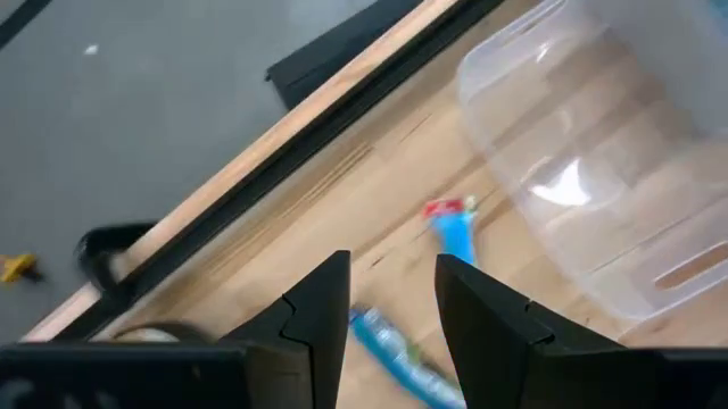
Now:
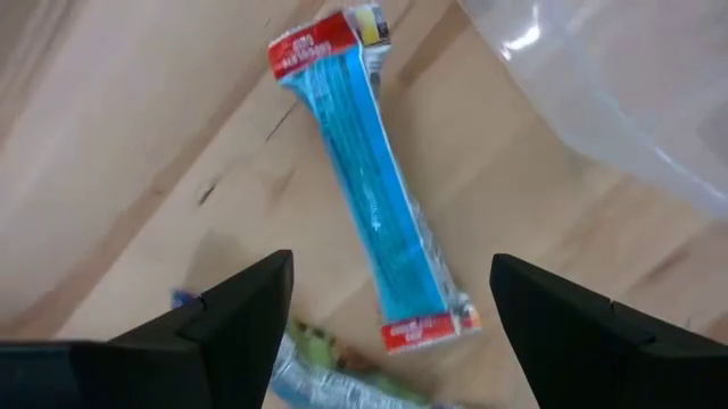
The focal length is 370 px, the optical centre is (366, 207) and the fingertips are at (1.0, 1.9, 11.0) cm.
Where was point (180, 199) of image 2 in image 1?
[363, 262]
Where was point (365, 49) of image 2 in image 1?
[469, 215]
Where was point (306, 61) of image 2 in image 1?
[443, 216]
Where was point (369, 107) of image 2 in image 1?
[466, 235]
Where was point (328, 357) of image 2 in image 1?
[420, 358]
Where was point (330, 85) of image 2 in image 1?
[450, 224]
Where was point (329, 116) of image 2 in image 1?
[449, 239]
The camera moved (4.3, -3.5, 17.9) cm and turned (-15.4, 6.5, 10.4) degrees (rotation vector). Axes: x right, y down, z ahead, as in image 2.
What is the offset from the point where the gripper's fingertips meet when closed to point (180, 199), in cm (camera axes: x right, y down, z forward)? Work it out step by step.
In image 1: (363, 262)
Lens distortion: small
Corrected for the turn = (363, 262) rotated by (15.4, -6.5, -10.4) degrees = (322, 166)
Shift in x = 322 - 180 = 142 px
Pixels from centre = 322 - 366 = -44 px
Depth = (focal length * move right - pixels from centre * move ahead) / shift = (370 * 4.3 - (-44) * 17.9) / 142 = (1591 - (-787.6)) / 142 = 2378.6 / 142 = 16.8 cm
Right of the camera = (x - centre x) * depth / focal length = (180 - 366) * 16.8 / 370 = -8.4 cm
Down from the camera = (y - centre y) * depth / focal length = (199 - 207) * 16.8 / 370 = -0.4 cm
From the fingertips = (right, down, depth) - fingertips = (-8.4, -0.4, 16.8) - (1.0, 1.9, 11.0) = (-9.4, -2.3, 5.8) cm
Between the fingers? no
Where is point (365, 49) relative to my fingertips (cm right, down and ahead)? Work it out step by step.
In image 1: (469, 215)
Lens distortion: small
Corrected for the turn = (469, 215) rotated by (15.4, -6.5, -10.4) degrees = (419, 100)
Shift in x = 419 - 365 = 54 px
Pixels from centre = 419 - 366 = 53 px
Depth = (focal length * move right - pixels from centre * move ahead) / shift = (370 * 4.3 - 53 * 17.9) / 54 = (1591 - 948.7) / 54 = 642.3 / 54 = 11.9 cm
Right of the camera = (x - centre x) * depth / focal length = (365 - 366) * 11.9 / 370 = 0.0 cm
Down from the camera = (y - centre y) * depth / focal length = (49 - 207) * 11.9 / 370 = -5.1 cm
From the fingertips = (right, down, depth) - fingertips = (0.0, -5.1, 11.9) - (1.0, 1.9, 11.0) = (-1.0, -7.0, 0.9) cm
Between the fingers? no
